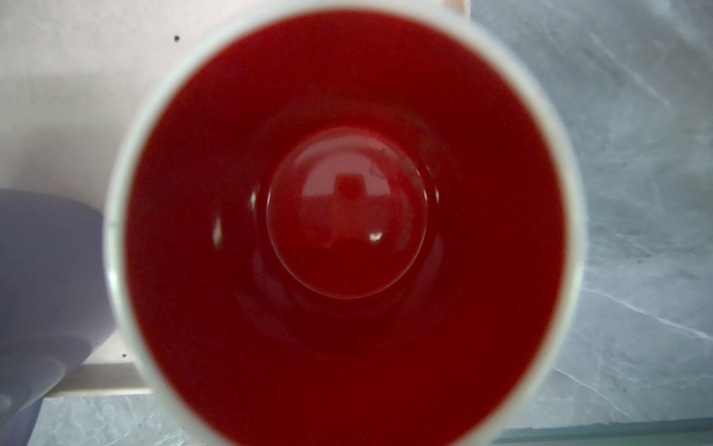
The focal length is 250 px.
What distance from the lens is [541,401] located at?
0.140 m

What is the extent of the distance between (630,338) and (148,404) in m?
0.267

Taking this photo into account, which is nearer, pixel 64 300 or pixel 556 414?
pixel 64 300

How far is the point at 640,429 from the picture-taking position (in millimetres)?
141

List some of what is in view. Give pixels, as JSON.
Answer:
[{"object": "red-lined mug", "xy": [348, 232]}]

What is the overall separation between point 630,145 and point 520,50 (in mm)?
71

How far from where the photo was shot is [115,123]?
120mm

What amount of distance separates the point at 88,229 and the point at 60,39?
84mm

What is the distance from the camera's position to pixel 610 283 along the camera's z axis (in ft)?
0.432

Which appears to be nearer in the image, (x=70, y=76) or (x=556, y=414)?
(x=70, y=76)

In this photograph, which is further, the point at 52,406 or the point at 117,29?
the point at 52,406

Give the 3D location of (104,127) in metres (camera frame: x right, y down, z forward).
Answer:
(-0.117, -0.040, 0.120)

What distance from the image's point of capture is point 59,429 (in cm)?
14.2

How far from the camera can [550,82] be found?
120mm

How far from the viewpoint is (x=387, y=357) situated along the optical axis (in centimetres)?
7.7

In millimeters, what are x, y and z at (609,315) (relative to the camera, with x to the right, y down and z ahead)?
(140, 50, 134)

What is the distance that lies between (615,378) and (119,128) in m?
0.285

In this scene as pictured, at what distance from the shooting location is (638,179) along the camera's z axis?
12.6 centimetres
